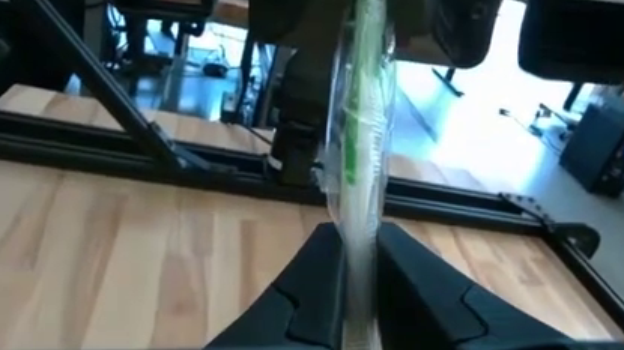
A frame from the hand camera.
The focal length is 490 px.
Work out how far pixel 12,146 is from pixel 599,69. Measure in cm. approximately 52.4 centimetres
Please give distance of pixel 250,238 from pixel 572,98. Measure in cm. approximately 439.0 centimetres
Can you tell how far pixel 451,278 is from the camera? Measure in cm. approximately 7.6 centimetres
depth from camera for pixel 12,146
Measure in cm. approximately 49.8 centimetres
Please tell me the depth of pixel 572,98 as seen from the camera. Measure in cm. approximately 415.8 centimetres
